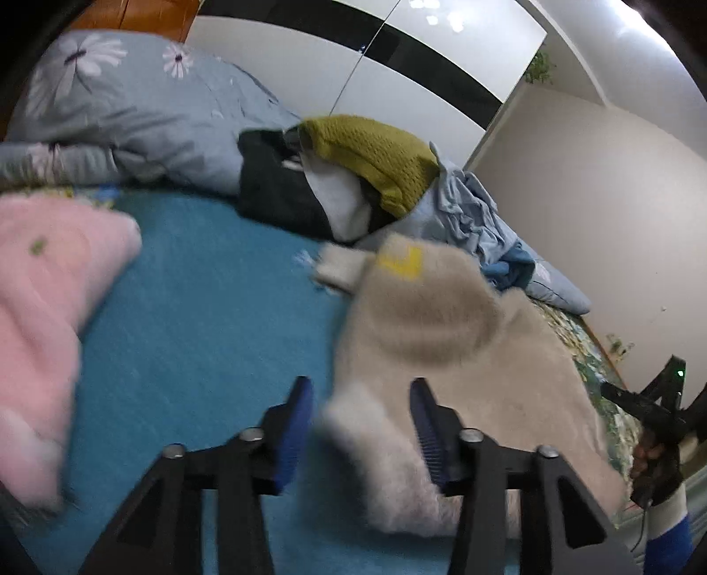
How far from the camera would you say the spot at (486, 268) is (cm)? 42.9 centimetres
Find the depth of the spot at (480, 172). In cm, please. 270.3 centimetres
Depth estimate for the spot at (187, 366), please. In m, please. 0.165 metres
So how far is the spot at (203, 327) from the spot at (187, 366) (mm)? 39 millimetres
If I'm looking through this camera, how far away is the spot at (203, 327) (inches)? 7.7 inches
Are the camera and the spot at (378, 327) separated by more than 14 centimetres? yes
